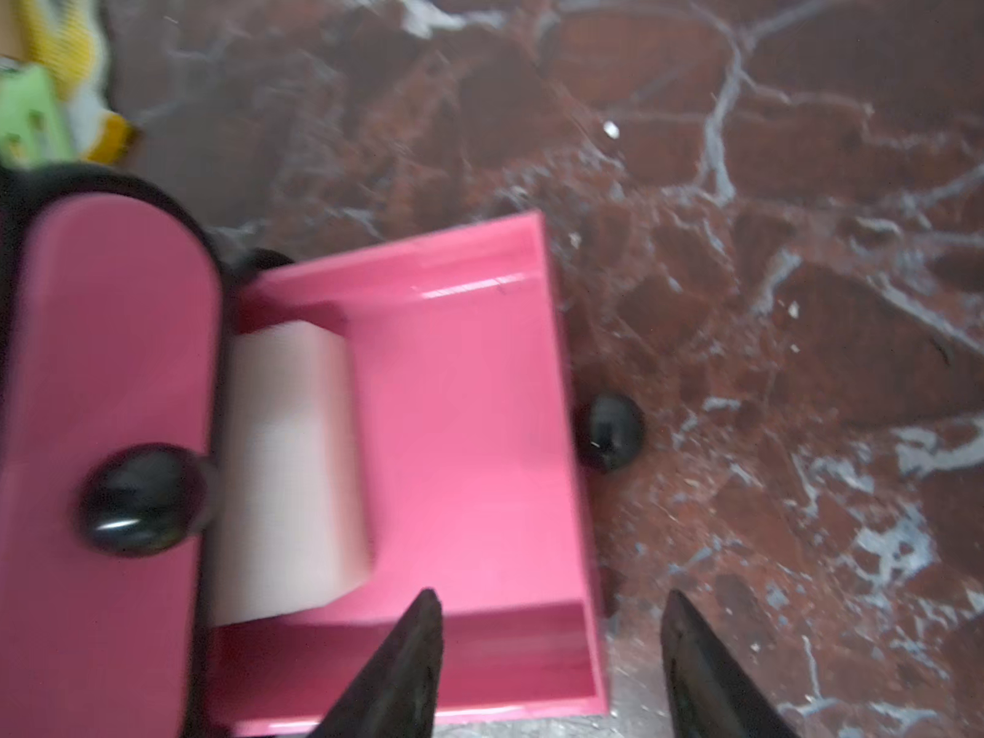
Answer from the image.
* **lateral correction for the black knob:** Right
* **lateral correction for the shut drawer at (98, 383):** Left
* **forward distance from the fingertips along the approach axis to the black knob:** 7 cm
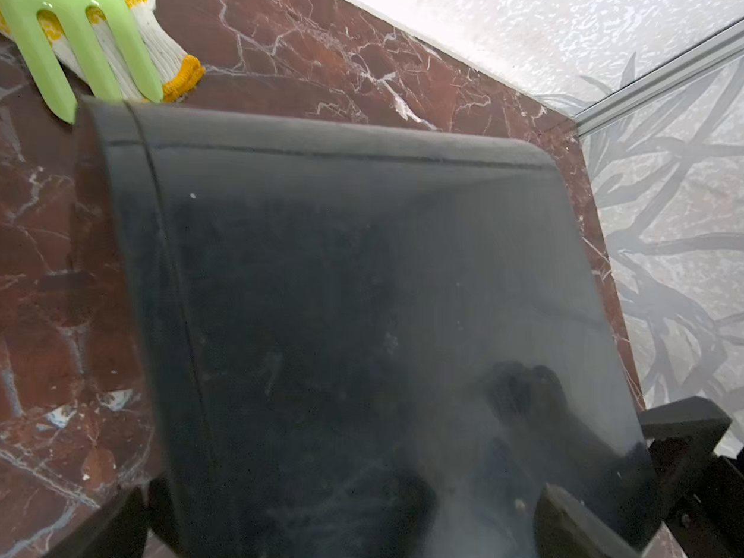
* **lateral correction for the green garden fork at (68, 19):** Left
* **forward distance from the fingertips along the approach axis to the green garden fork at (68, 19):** 22 cm
